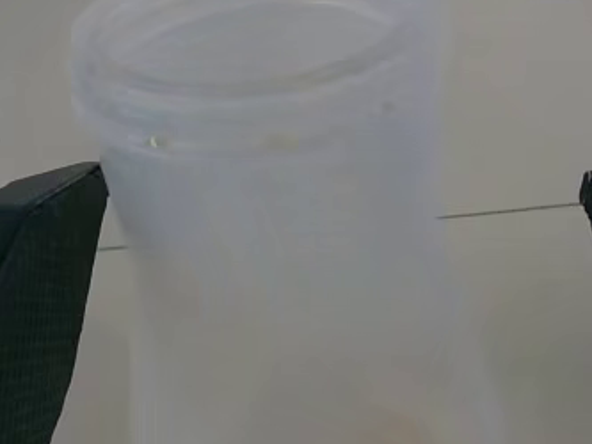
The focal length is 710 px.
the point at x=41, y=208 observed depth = 7.6 centimetres
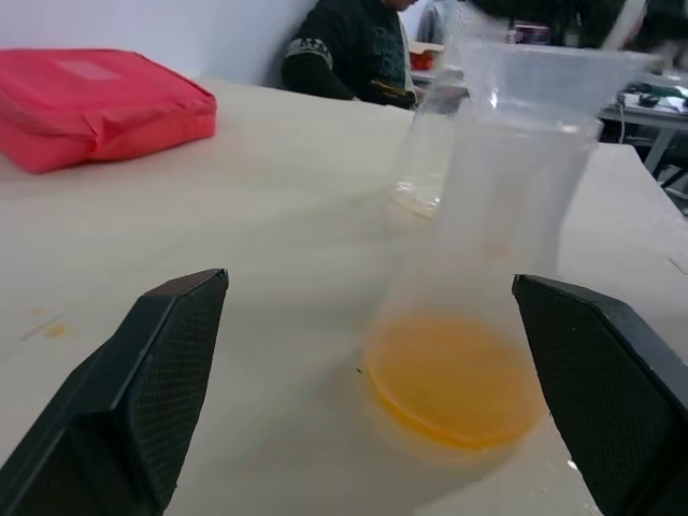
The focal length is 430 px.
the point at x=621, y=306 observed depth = 7.3 centimetres
